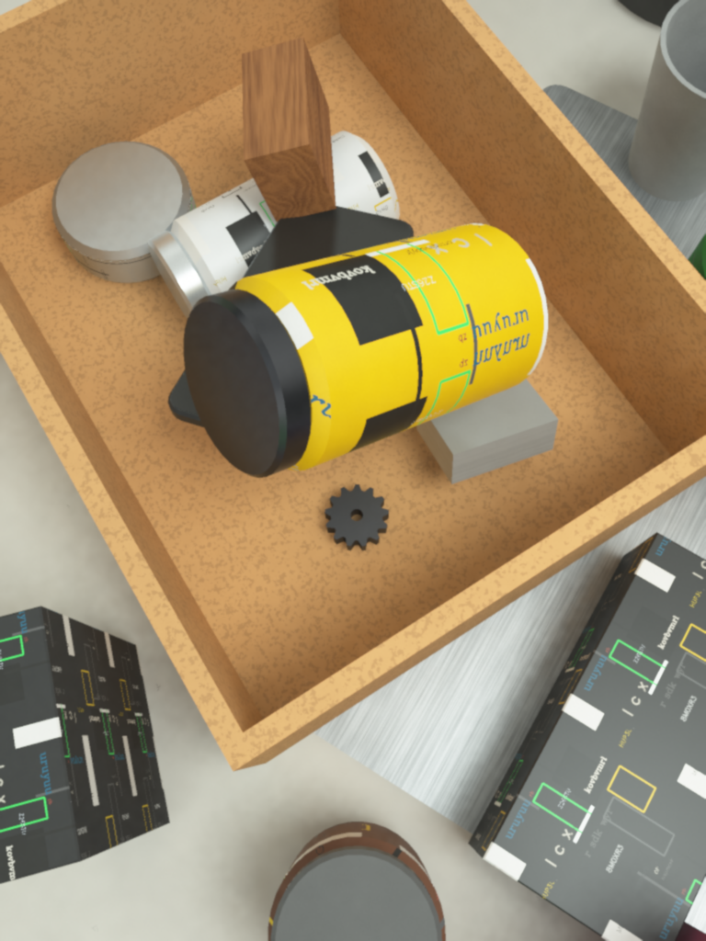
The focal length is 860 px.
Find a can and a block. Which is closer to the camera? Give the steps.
Can: at (119, 208), depth ≈ 52.0 cm
Block: at (491, 433), depth ≈ 45.2 cm
Depths: 45.2 < 52.0
Closer to the camera: block
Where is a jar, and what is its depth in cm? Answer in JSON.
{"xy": [361, 345], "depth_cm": 32.6}
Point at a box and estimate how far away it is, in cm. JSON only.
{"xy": [72, 744], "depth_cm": 33.2}
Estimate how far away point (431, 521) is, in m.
0.495
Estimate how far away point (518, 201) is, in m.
0.505
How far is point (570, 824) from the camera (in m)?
0.393
